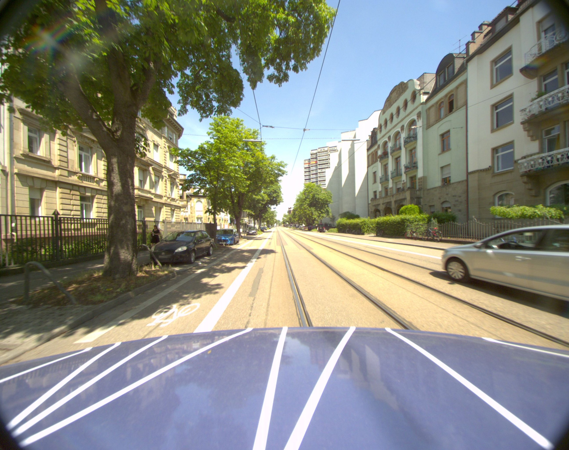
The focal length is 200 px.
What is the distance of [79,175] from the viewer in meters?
14.6

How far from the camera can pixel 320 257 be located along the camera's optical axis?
9951mm

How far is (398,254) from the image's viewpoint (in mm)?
10441

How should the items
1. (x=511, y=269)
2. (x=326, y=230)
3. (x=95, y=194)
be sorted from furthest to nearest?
(x=326, y=230) > (x=95, y=194) > (x=511, y=269)

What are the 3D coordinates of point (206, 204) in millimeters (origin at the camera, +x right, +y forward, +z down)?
(-16297, 41281, -4678)

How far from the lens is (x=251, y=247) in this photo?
16.2 metres

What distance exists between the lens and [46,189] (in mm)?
12602

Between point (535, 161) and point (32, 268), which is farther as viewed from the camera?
point (535, 161)

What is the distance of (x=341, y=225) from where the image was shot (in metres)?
35.0

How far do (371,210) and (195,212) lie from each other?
108 feet

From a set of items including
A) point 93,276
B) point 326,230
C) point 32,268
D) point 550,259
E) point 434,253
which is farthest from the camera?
point 326,230

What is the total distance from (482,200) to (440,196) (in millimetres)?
4476

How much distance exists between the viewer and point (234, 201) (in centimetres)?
2400

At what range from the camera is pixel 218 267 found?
8.56 m

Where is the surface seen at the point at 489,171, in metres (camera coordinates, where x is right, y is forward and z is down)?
(16.73, 16.40, -4.60)

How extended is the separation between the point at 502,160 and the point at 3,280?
103 ft

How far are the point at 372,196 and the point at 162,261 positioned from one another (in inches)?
1411

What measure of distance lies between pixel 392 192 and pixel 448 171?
28.7 ft

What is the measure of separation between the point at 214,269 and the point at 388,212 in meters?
29.6

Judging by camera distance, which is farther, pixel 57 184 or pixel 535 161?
pixel 57 184

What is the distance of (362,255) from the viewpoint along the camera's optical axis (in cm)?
1035

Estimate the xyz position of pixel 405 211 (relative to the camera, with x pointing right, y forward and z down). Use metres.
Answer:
(11.71, 19.52, -1.52)
